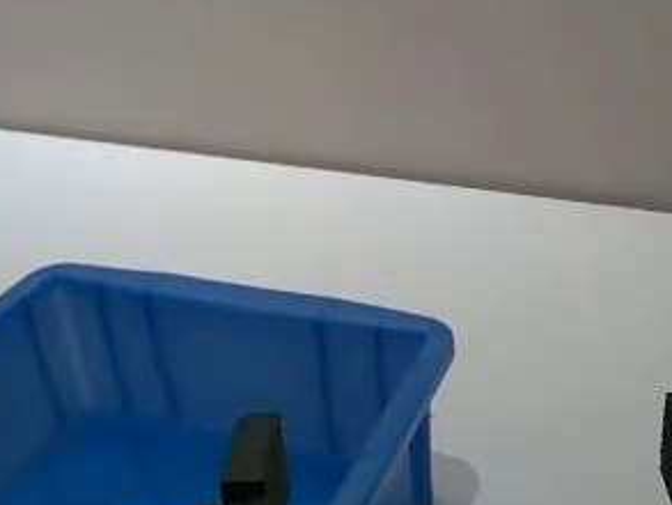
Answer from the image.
Of pixel 666,278 and the box at pixel 251,301, the more remote from the camera is pixel 666,278.
From where the picture was taken, pixel 315,494 is about 35.3 cm away.
The depth at pixel 530,141 is 53.7 cm.
Pixel 613,125 appears at a camera distance of 51.1 cm.
The box at pixel 251,301 and pixel 482,180 sit about 25.5 cm from each other.
The camera is separated from pixel 482,180 by 56.2 cm.
Relative to the camera, pixel 283,469 sits at a depth of 16.3 cm.
